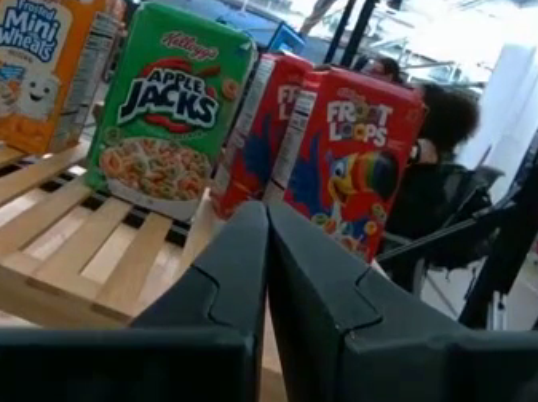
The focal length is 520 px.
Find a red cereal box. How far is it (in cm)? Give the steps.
Pixel: (356, 117)
Edge pixels: (284, 139), (399, 178)
Apparent size = sqrt((399 - 284)**2 + (178 - 139)**2) = 121 px
Real size ~ 7.9 cm
Distance from the camera = focal length * real size / apparent size = 520 * 7.9 / 121 = 34.0 cm
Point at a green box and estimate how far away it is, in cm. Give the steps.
Pixel: (190, 58)
Edge pixels: (133, 201), (201, 20)
Apparent size = sqrt((201 - 133)**2 + (201 - 20)**2) = 193 px
Real size ~ 12.1 cm
Distance from the camera = focal length * real size / apparent size = 520 * 12.1 / 193 = 32.6 cm
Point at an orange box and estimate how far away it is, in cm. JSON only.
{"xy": [51, 11], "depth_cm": 33.8}
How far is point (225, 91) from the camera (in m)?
0.322
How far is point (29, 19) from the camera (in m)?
0.339
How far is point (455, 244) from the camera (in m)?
0.756
